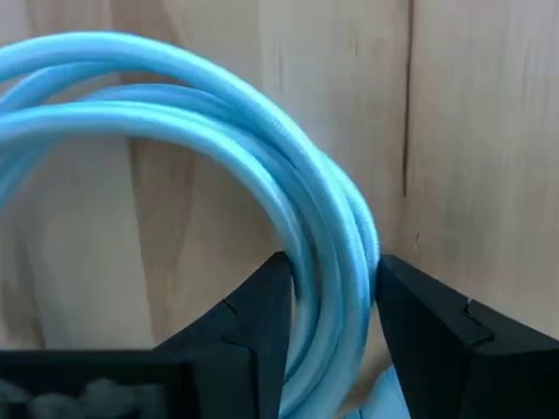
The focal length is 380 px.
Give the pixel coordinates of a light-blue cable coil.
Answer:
(135, 139)

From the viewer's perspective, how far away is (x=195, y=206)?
11.2 cm

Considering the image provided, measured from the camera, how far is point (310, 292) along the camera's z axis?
99mm

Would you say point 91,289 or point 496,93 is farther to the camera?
point 91,289

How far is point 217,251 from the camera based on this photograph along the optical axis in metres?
0.114

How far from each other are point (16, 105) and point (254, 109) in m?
0.065

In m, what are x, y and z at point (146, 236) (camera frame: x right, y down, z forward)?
(-0.040, 0.008, 0.118)

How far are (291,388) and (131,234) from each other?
6.6 centimetres

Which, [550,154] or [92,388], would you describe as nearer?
[92,388]

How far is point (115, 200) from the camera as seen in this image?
4.63 inches

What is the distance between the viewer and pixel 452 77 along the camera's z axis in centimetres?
8.5

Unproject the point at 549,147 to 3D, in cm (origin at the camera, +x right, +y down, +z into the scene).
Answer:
(6.3, -1.4, 8.3)

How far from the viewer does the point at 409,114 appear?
0.299 ft

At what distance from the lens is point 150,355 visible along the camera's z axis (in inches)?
1.44

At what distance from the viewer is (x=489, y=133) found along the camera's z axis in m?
0.086

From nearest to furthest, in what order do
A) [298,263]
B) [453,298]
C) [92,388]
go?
[92,388]
[453,298]
[298,263]

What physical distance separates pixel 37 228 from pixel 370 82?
0.370 ft

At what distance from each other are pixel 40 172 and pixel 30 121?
0.102 feet
